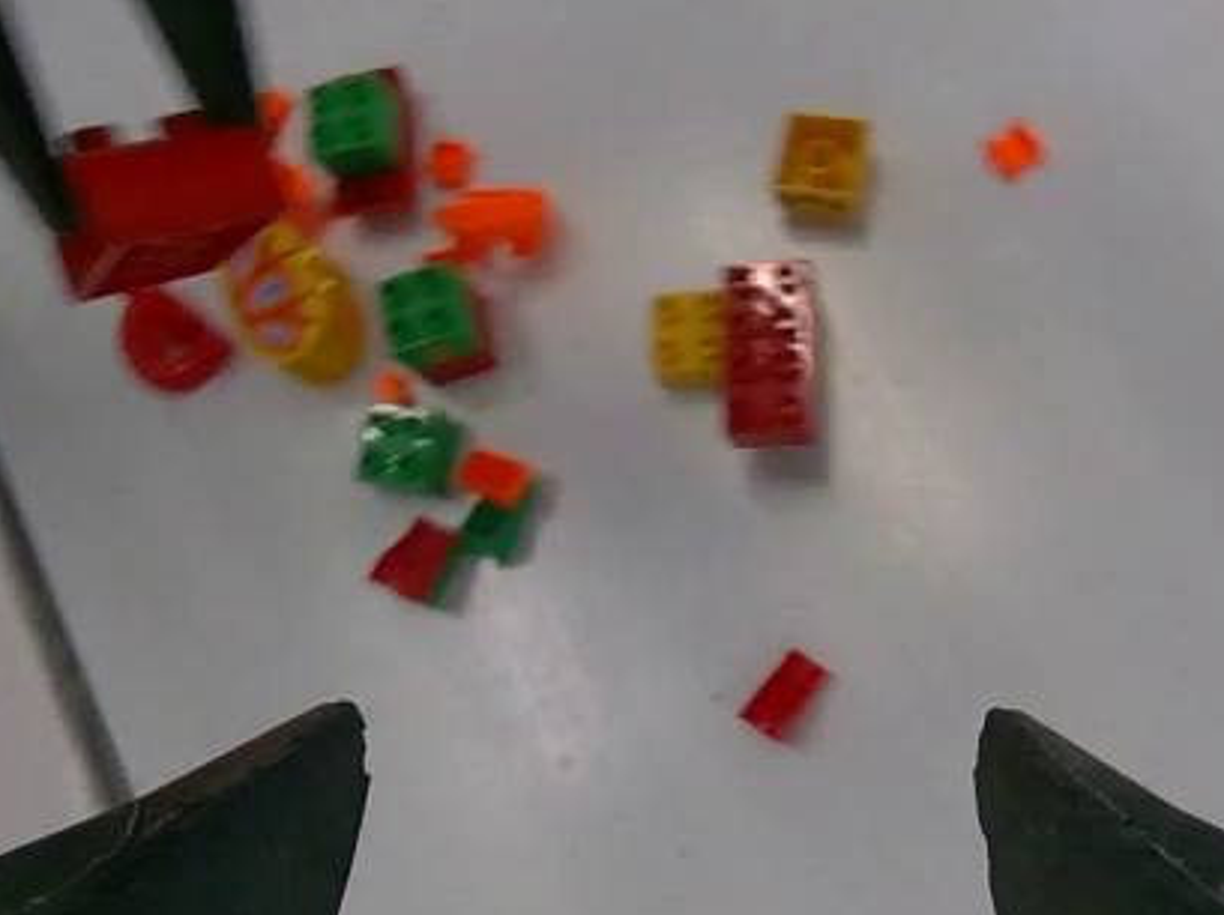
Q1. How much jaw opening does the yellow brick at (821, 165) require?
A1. around 34 millimetres

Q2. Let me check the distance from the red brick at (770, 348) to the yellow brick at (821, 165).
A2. around 85 millimetres

